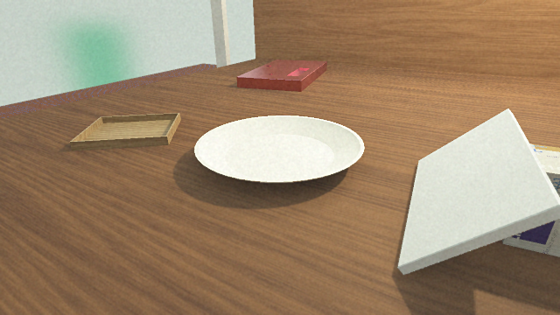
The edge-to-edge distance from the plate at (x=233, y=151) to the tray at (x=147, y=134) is 0.049 m.
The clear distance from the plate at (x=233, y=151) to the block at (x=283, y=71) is 0.193 m.
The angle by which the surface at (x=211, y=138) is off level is 32°.
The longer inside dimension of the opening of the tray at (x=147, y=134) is 0.098 m.
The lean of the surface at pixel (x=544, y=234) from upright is 0°.
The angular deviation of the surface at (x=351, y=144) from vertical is 59°.
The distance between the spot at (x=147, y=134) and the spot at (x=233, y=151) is 0.127 m.
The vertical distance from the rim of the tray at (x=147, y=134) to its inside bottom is 0.009 m.
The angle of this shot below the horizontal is 25°.
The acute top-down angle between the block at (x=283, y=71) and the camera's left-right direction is 71°.
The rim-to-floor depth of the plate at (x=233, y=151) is 0.014 m.
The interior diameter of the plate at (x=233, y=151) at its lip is 0.156 m.
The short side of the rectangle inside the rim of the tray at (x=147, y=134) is 0.084 m.
